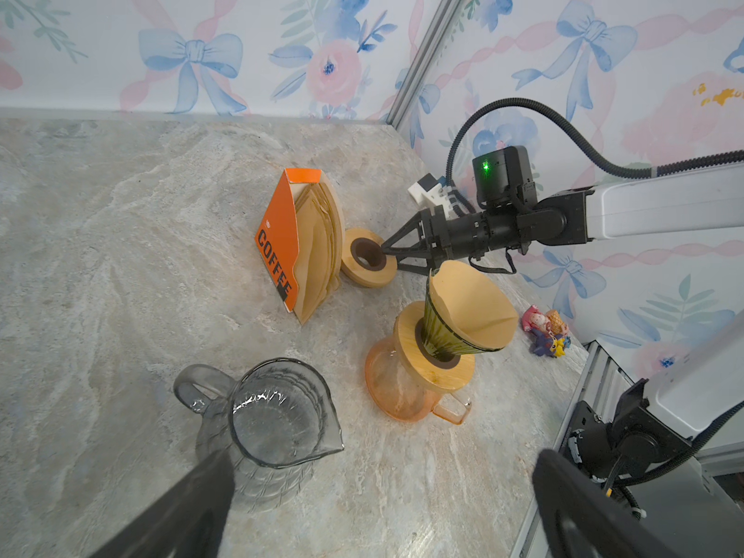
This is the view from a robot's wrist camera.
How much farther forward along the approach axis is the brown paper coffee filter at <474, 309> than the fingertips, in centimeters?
Something like 23 cm.

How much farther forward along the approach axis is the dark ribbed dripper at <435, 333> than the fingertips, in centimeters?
Something like 19 cm.

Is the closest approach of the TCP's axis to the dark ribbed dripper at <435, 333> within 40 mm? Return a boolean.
false

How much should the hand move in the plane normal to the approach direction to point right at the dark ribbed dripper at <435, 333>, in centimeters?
The alignment correction needed for the dark ribbed dripper at <435, 333> in the end effector's frame is 5 cm right and 9 cm down.

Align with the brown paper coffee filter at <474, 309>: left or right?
That's right.

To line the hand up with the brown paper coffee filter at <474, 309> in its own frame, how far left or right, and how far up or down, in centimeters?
Move the gripper 10 cm right and 9 cm down.

